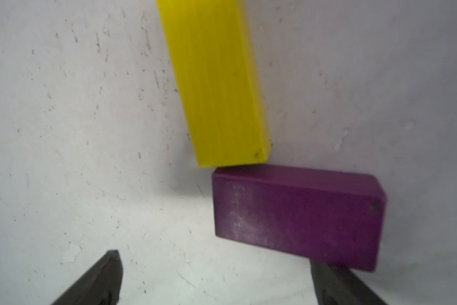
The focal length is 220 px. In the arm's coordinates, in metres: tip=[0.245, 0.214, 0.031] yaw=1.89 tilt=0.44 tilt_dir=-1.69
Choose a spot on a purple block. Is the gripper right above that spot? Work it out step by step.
Purple block: at (298, 215)
Going straight down, the gripper lands at: (230, 232)
Offset right in the image: about 0.030 m
Offset up in the image: about 0.027 m
Image right, in the arm's axes = (cos(yaw), sin(yaw)) = (cos(1.89), sin(1.89)) = (-0.314, 0.949)
Image up, in the arm's axes = (-sin(yaw), cos(yaw)) = (-0.949, -0.314)
Move = offset right * image right + offset up * image up = 0.030 * (-0.314, 0.949) + 0.027 * (-0.949, -0.314) = (-0.035, 0.020) m
Goal = tip + move = (0.245, 0.214) + (-0.035, 0.020) = (0.210, 0.234) m
Distance to move = sqrt((-0.035)^2 + 0.020^2) = 0.040 m
Lined up (within 0.02 m)? 0.040 >= 0.02, so no
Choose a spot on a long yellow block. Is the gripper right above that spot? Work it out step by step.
Long yellow block: at (211, 63)
Going straight down, the gripper lands at: (230, 232)
Offset right in the image: about -0.004 m
Offset up in the image: about 0.076 m
Image right, in the arm's axes = (cos(yaw), sin(yaw)) = (cos(1.89), sin(1.89)) = (-0.314, 0.949)
Image up, in the arm's axes = (-sin(yaw), cos(yaw)) = (-0.949, -0.314)
Move = offset right * image right + offset up * image up = -0.004 * (-0.314, 0.949) + 0.076 * (-0.949, -0.314) = (-0.071, -0.028) m
Goal = tip + move = (0.245, 0.214) + (-0.071, -0.028) = (0.174, 0.186) m
Distance to move = sqrt((-0.071)^2 + (-0.028)^2) = 0.076 m
Lined up (within 0.02 m)? 0.076 >= 0.02, so no
